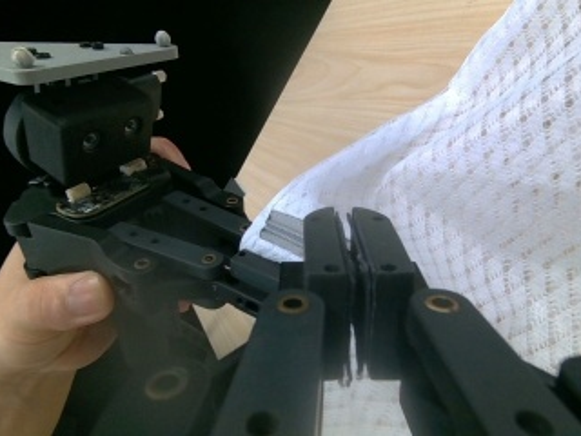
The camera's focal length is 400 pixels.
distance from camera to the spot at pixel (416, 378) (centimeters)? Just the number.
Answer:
7.0
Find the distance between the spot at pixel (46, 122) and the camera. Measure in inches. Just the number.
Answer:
4.9
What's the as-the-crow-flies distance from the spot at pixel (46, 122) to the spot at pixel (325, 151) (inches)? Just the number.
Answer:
8.2
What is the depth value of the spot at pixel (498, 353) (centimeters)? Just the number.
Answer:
5.6
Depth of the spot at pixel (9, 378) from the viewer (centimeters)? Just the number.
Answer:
18.8
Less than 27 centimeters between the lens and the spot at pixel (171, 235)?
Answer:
Yes.
